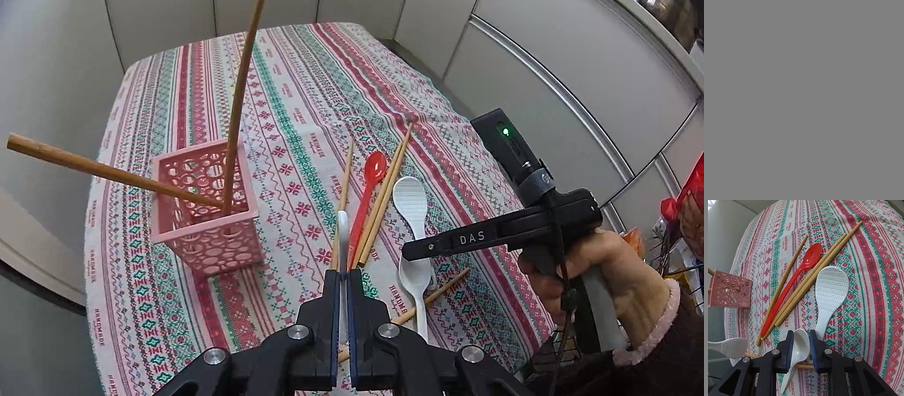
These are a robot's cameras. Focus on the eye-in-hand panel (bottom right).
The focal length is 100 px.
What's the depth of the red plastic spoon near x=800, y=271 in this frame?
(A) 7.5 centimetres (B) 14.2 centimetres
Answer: B
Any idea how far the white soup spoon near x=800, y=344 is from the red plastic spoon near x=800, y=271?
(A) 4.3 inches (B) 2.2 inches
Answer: A
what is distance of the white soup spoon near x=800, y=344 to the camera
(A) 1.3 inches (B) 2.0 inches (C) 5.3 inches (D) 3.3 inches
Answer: C
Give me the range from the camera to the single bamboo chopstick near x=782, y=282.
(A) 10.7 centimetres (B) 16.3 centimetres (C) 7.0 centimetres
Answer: B
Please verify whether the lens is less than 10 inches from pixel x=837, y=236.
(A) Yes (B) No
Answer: A
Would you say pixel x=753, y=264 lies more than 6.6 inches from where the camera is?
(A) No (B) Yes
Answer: B
